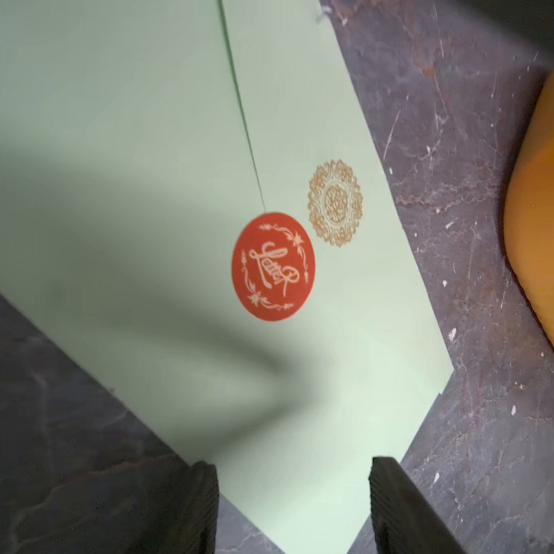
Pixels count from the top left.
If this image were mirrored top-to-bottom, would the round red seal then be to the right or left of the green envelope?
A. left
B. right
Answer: B
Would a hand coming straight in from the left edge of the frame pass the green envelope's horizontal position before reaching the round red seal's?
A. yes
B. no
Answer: A
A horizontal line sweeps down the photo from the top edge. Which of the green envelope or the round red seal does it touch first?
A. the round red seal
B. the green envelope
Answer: B
